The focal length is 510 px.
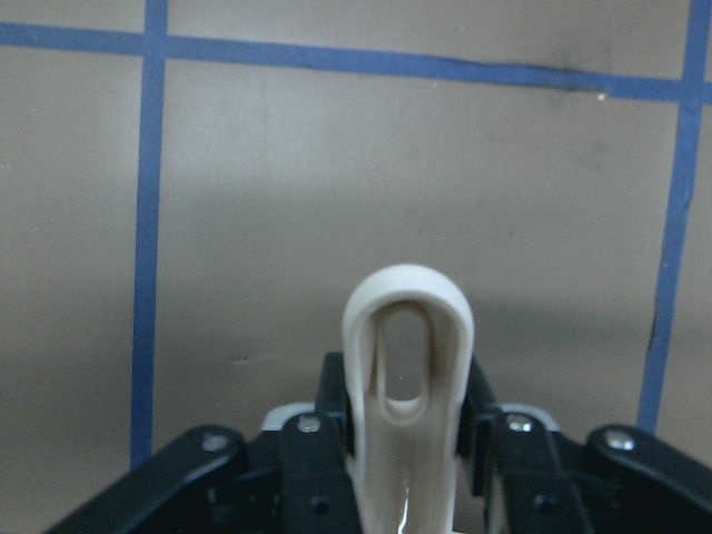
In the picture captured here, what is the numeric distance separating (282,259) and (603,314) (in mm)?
149

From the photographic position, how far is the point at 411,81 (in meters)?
0.228

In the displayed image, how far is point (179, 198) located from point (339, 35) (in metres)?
0.102

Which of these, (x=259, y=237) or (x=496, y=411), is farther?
(x=259, y=237)

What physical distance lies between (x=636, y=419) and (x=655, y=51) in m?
0.167

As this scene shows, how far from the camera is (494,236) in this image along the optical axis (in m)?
0.233

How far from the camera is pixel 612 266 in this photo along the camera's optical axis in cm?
23.4

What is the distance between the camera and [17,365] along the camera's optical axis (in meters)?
0.237

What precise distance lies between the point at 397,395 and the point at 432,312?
112 mm

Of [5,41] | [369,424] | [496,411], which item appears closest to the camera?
[496,411]

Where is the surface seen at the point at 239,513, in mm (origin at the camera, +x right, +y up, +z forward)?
(-25, -50, 104)

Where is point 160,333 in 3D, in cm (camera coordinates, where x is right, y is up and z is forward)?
(-9.2, -3.1, 23.6)

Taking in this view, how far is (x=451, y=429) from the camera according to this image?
138 mm

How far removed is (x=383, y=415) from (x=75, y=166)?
0.180 metres

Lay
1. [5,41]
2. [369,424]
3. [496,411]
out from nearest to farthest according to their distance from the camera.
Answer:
[496,411] < [369,424] < [5,41]

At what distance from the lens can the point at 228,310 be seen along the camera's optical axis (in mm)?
235

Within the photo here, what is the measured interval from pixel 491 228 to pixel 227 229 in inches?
4.69

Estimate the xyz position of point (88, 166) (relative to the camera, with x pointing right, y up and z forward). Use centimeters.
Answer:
(-12.2, 4.5, 23.1)

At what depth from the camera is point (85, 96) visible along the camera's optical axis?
0.749 feet

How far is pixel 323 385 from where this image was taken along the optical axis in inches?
5.28

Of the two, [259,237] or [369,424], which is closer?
[369,424]

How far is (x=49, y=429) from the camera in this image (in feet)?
0.784

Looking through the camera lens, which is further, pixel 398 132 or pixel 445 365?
pixel 398 132
